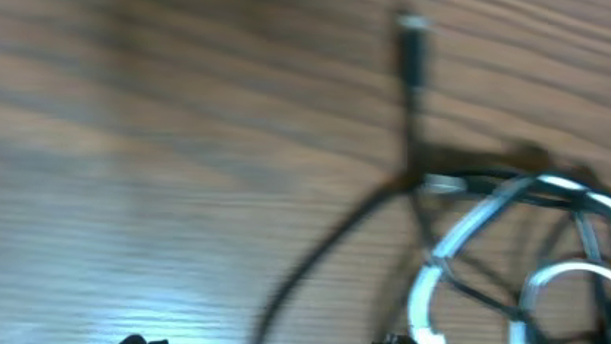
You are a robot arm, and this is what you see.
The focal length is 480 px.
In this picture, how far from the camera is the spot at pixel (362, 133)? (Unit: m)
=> That's 0.197 meters.
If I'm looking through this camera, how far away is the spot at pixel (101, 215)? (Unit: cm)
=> 16.7 centimeters.
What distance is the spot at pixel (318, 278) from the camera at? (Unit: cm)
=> It's roughly 19.8 centimeters from the lens.
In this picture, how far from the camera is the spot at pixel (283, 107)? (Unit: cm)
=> Somewhere near 18.5 centimeters.
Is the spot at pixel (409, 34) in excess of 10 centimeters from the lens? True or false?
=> True.
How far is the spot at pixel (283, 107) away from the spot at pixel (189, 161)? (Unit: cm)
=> Close to 4.1 centimeters.
